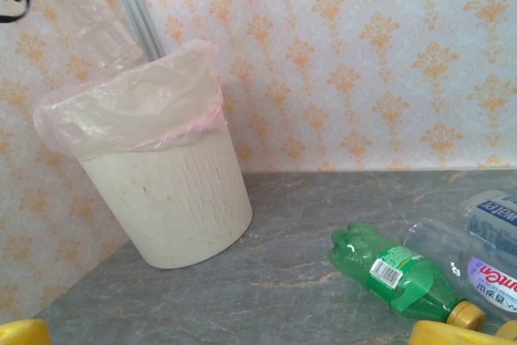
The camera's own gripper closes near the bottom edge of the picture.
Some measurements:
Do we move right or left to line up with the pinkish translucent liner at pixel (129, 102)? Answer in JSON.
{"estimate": "left"}
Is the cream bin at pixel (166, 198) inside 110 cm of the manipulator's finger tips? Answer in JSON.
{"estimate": true}
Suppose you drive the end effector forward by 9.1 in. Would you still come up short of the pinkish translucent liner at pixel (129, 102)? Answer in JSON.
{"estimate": true}
